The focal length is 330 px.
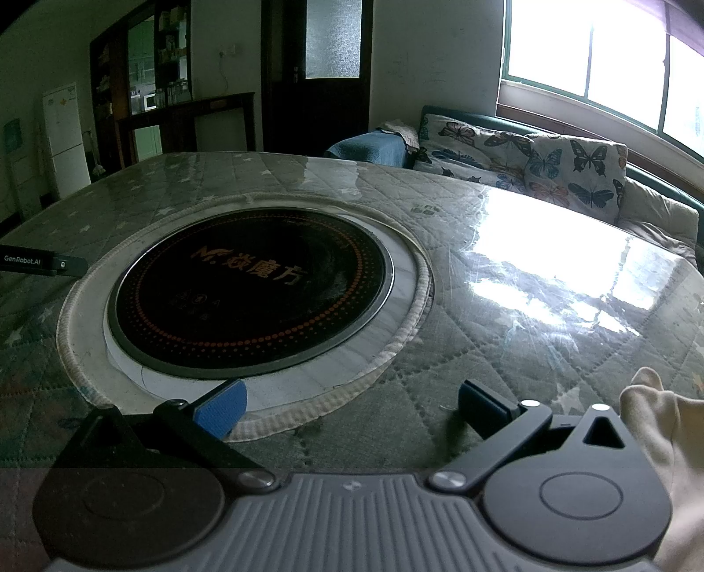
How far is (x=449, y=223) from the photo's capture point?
31.5 centimetres

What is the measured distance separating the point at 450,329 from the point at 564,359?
79 millimetres

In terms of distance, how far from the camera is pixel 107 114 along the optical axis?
276.7 centimetres

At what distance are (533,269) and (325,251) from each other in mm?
182

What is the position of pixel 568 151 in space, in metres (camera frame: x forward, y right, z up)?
(1.210, 1.054, 0.741)

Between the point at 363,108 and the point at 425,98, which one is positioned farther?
the point at 363,108

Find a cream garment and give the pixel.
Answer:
(663, 439)

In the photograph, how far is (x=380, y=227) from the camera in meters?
0.304

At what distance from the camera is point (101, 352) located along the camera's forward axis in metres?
0.163

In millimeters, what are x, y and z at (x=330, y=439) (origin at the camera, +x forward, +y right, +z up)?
(133, -10, -60)

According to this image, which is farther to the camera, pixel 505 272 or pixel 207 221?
pixel 207 221

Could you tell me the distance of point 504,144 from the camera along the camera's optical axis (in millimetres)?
1337

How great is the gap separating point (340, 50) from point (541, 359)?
2.554 meters

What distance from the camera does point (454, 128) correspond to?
1424 millimetres

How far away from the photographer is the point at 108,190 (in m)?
0.440

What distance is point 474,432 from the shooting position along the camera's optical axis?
0.135 m

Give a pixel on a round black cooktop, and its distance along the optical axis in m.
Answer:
[250, 285], 0.223 m

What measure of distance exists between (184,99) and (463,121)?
2155 mm

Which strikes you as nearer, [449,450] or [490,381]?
[449,450]
